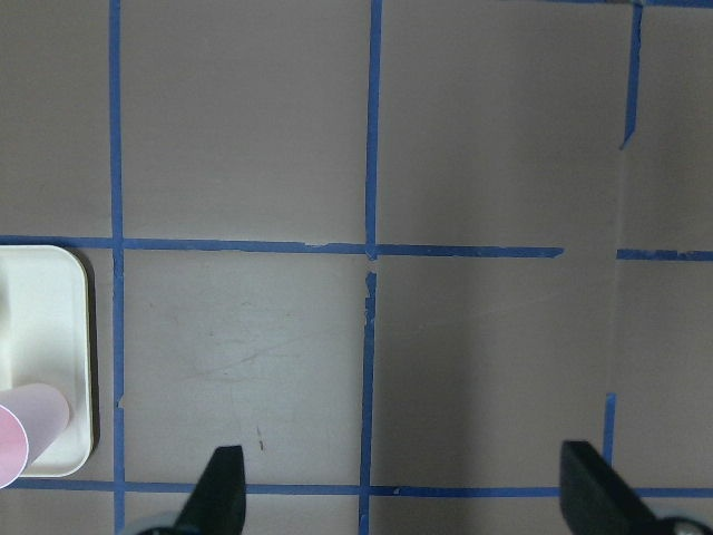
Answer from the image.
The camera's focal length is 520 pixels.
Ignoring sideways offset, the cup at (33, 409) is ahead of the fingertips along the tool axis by 27.0cm.
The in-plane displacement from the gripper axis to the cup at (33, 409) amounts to 29.4cm to the left and 9.4cm down.
